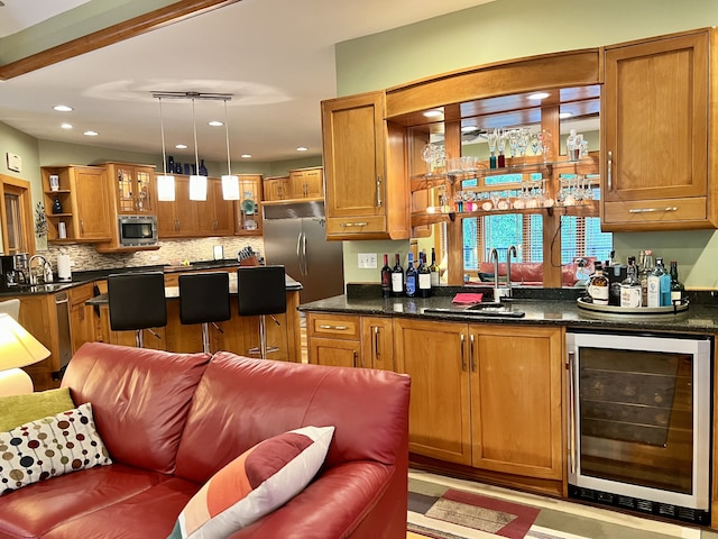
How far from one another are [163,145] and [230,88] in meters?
2.86

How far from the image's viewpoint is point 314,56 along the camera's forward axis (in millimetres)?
3932

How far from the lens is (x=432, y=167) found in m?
3.49

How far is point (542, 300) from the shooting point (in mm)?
3203

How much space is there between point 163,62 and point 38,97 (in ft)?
5.50

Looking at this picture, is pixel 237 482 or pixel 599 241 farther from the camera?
pixel 599 241

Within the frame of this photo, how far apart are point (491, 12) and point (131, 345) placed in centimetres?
379

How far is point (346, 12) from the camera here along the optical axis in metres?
3.17

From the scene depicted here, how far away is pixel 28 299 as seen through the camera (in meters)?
5.00

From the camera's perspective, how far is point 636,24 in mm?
2805

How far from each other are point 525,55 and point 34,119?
5.17m

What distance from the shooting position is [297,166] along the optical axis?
899 cm

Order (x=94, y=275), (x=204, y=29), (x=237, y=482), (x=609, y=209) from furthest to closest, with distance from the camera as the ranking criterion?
1. (x=94, y=275)
2. (x=204, y=29)
3. (x=609, y=209)
4. (x=237, y=482)

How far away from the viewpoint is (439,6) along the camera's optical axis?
10.3ft

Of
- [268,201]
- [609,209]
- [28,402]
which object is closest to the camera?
[28,402]

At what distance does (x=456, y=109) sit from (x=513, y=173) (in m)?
0.52

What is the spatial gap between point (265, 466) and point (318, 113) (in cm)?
505

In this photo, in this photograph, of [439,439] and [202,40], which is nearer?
[439,439]

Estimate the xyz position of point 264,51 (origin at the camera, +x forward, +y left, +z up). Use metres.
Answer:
(3.77, 0.68, 1.56)

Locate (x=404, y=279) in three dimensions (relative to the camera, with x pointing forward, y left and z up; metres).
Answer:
(3.59, -0.31, -0.07)

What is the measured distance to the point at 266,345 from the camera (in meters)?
4.67

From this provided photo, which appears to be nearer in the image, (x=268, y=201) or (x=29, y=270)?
(x=29, y=270)

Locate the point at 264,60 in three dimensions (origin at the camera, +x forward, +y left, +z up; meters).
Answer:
(3.97, 0.71, 1.58)
